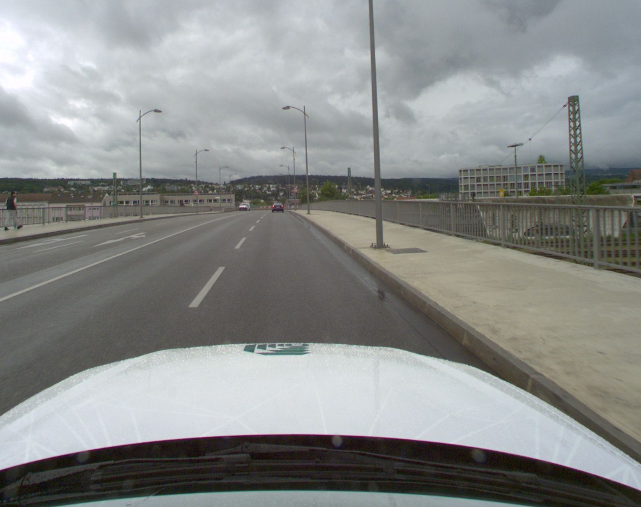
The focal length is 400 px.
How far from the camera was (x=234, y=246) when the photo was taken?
1203 centimetres

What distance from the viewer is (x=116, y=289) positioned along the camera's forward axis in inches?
256

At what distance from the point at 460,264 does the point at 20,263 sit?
10034 mm

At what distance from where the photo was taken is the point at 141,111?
29122mm

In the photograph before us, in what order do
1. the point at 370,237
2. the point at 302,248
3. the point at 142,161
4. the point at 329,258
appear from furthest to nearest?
the point at 142,161 > the point at 370,237 > the point at 302,248 > the point at 329,258

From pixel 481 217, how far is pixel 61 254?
11.1 m

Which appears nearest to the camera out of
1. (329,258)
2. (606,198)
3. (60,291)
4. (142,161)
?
(60,291)

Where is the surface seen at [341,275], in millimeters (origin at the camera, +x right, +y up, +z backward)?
(374, -390, -8181)

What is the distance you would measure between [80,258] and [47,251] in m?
2.59

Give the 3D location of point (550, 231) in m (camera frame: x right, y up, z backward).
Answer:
(4.06, 0.44, -7.78)

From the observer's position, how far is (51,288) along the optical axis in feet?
22.7

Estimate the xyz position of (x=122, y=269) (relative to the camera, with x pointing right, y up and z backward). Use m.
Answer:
(-4.35, -0.36, -8.39)

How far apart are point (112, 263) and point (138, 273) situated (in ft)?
5.21

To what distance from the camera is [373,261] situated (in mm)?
8739

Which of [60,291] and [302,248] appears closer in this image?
[60,291]

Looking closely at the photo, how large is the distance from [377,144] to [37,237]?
576 inches

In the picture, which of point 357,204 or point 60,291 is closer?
point 60,291

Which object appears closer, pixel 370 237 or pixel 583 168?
pixel 370 237

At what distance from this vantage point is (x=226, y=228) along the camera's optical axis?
59.2 feet

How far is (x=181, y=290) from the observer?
22.0ft

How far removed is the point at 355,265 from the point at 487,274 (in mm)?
2870

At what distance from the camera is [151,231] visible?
663 inches

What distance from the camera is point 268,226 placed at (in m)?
19.7
